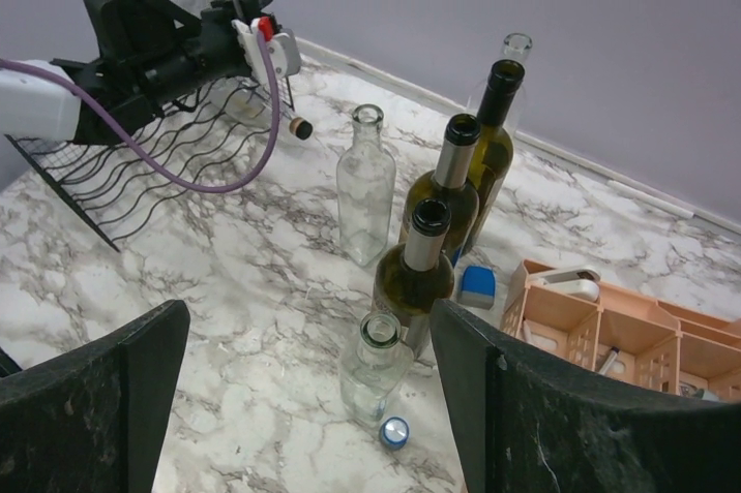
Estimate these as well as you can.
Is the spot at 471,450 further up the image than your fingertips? No.
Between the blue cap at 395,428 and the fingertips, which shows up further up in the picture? The fingertips are further up in the picture.
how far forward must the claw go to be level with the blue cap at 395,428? The forward offset of the blue cap at 395,428 from the gripper's fingertips along the tool axis is 78 mm.
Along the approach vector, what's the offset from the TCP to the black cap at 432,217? The forward distance from the fingertips along the gripper's pointing direction to the black cap at 432,217 is 153 mm.
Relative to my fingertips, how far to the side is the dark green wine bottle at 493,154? Measured sideways from the fingers, the position of the dark green wine bottle at 493,154 is 178 mm right.
